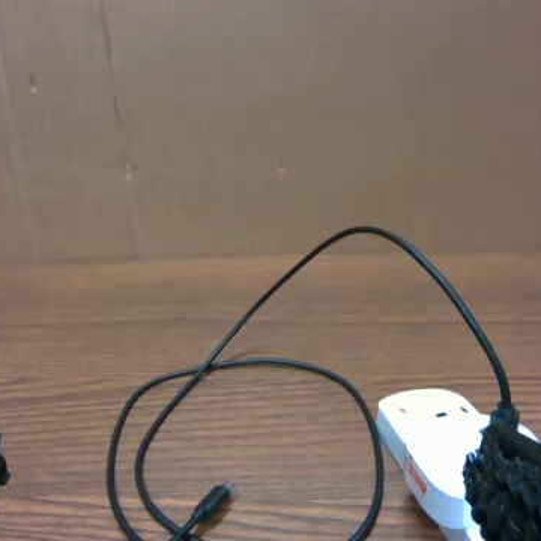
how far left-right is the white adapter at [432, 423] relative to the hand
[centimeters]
right 12.3
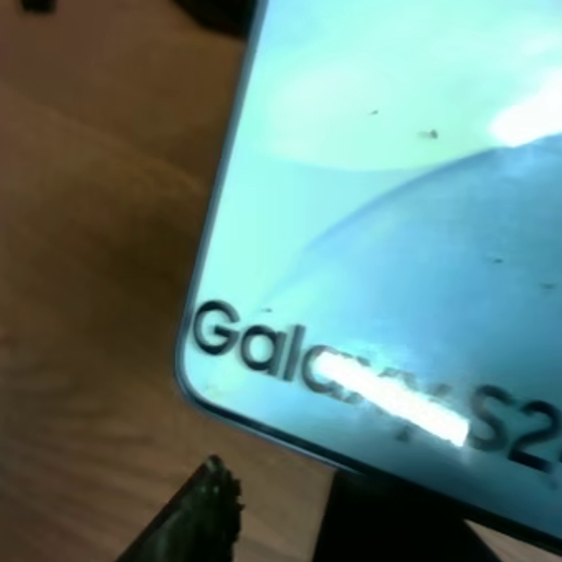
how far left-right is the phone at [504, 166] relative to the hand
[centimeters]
right 2.4
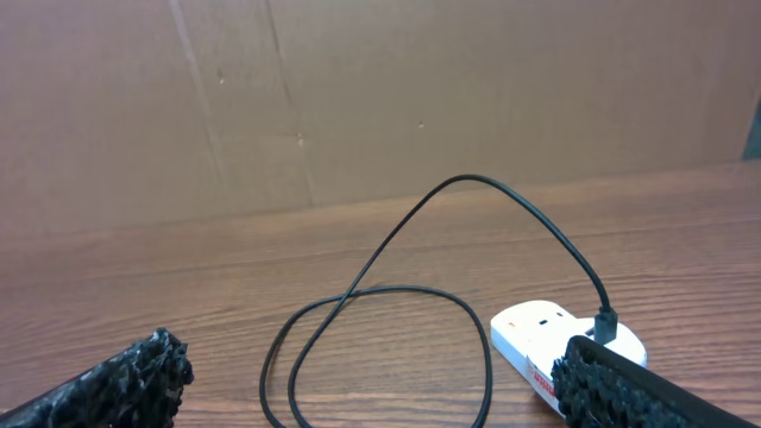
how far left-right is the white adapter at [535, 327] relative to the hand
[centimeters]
right 12.3
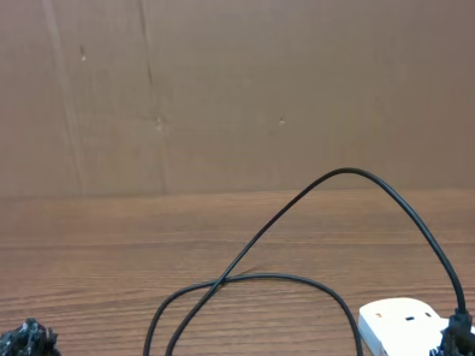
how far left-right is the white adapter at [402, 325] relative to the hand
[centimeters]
right 12.3
